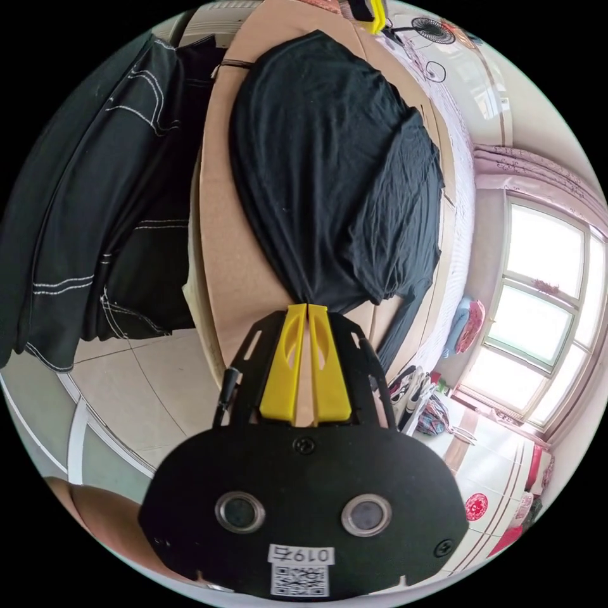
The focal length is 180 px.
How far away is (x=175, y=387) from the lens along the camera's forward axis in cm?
91.4

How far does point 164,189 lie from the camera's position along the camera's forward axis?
0.441 ft

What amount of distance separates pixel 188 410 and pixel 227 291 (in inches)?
52.95

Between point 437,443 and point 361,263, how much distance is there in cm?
287.1

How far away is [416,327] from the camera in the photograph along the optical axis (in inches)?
28.41

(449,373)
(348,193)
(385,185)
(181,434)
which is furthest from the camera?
(449,373)

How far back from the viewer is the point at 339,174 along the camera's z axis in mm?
221

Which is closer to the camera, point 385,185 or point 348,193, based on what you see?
point 348,193

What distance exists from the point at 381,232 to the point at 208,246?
0.299 metres

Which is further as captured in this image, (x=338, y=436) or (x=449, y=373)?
(x=449, y=373)

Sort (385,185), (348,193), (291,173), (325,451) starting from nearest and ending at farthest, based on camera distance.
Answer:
(325,451) < (291,173) < (348,193) < (385,185)

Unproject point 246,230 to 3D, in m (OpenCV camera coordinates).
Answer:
(-0.067, -0.089, 0.185)

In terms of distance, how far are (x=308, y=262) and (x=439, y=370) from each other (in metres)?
3.679

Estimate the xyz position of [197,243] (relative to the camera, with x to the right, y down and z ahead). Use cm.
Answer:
(-11.3, -6.9, 16.1)

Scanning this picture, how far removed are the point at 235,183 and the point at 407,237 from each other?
0.422m

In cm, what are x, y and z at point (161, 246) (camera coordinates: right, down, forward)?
(-16.6, -7.2, 15.8)

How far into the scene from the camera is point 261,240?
19.5cm

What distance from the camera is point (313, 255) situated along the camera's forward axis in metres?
0.236

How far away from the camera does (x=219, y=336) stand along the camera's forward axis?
195 mm

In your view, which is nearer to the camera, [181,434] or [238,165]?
[238,165]

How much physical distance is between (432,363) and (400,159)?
211.9 cm

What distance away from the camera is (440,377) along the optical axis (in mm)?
2626

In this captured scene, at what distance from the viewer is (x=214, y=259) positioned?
0.564 ft
